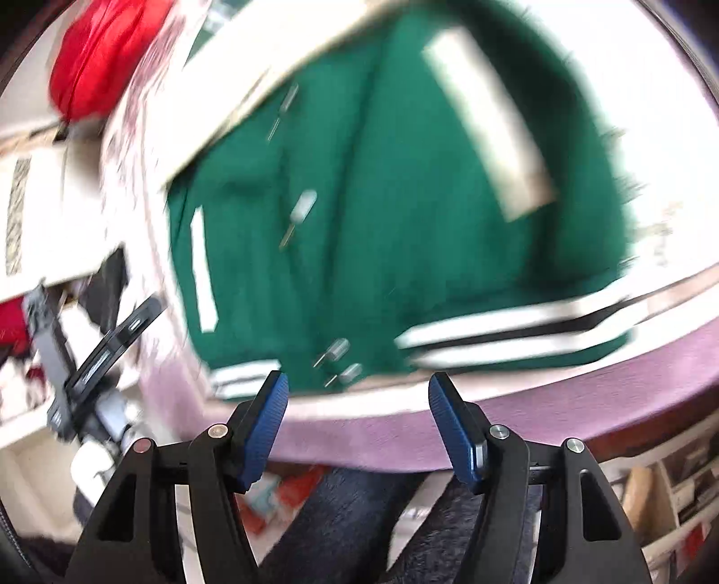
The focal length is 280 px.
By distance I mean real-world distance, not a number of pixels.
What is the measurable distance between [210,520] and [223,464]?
0.023 m

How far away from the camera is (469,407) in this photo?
0.265ft

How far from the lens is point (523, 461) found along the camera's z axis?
0.173 feet

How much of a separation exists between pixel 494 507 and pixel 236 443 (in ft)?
0.223

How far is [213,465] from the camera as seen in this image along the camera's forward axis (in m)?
0.054

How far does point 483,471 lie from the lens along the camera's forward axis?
5.7 centimetres

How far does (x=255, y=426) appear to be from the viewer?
7.6 cm

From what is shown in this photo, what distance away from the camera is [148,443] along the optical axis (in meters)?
0.057

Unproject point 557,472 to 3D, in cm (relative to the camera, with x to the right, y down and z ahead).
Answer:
(5.6, 4.7, 5.1)

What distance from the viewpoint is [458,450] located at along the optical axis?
7.0 centimetres

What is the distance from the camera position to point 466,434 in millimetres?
68

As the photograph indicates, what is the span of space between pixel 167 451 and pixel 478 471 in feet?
0.289

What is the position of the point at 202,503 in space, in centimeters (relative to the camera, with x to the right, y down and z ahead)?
(-3.4, 4.3, 4.1)
